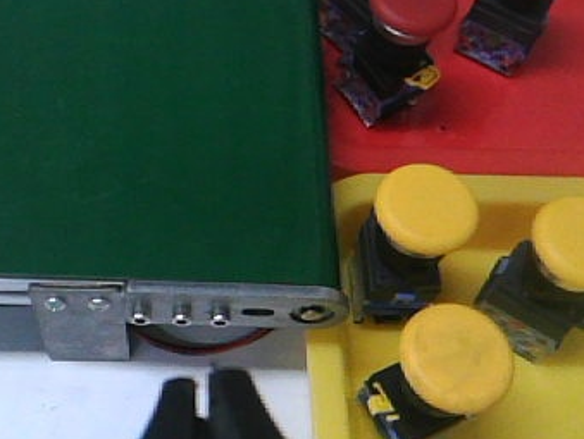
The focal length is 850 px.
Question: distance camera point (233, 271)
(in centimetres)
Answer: 30.2 cm

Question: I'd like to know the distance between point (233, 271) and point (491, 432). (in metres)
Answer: 0.134 m

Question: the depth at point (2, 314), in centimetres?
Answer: 35.4 cm

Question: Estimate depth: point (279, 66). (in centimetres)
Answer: 35.1 cm

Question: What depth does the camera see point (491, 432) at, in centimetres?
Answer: 35.8 cm

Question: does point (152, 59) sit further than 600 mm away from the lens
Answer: no

